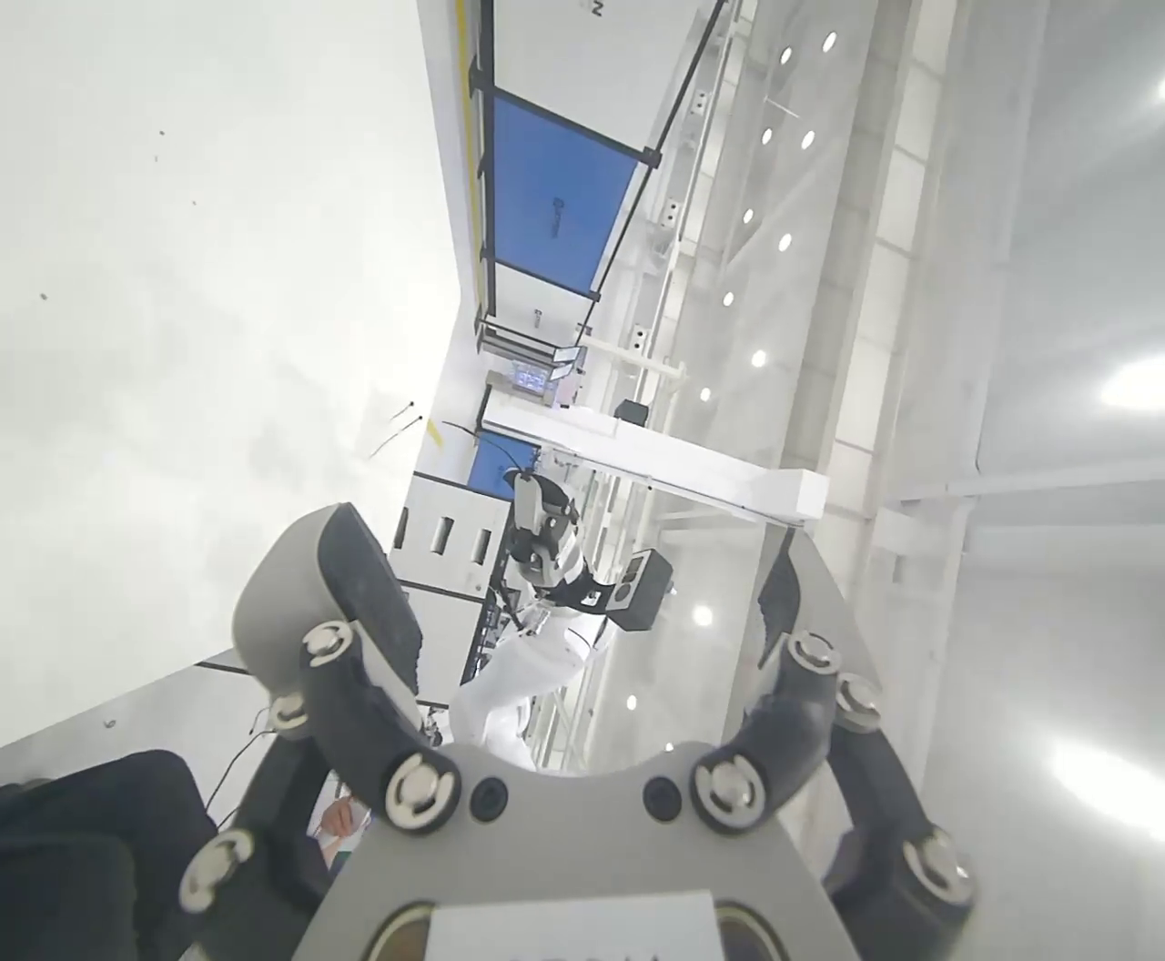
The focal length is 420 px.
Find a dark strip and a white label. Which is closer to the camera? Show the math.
Dark strip: at (535, 275), depth ≈ 333.2 cm
White label: at (657, 925), depth ≈ 4.7 cm
Comparison: 4.7 < 333.2
Closer: white label
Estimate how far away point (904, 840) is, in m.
0.062
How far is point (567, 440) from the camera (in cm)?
349.7
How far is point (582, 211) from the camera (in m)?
2.592
